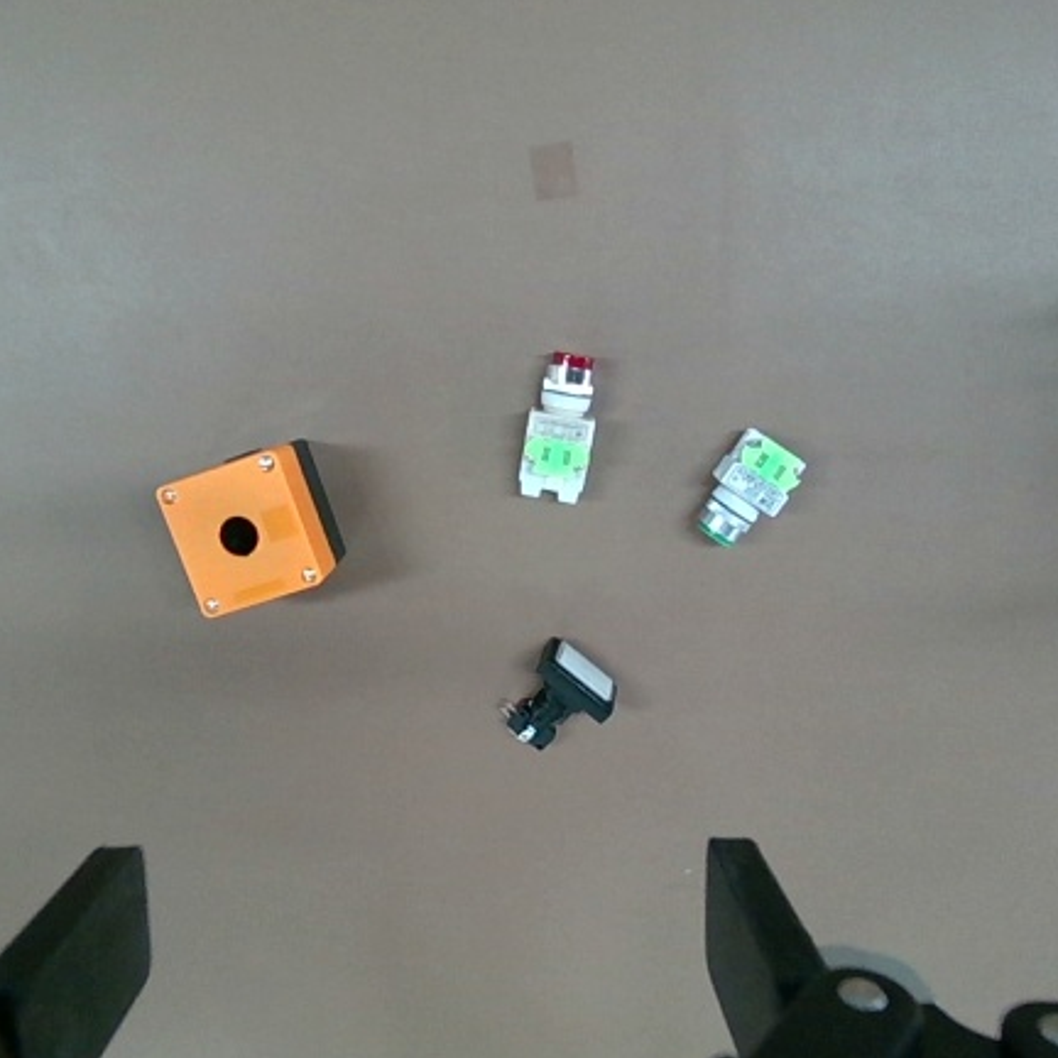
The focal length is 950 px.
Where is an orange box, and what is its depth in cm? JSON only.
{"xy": [253, 525], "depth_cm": 52.1}
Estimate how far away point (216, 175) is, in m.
0.535
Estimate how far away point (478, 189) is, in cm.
52.8
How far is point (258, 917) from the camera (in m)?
0.621
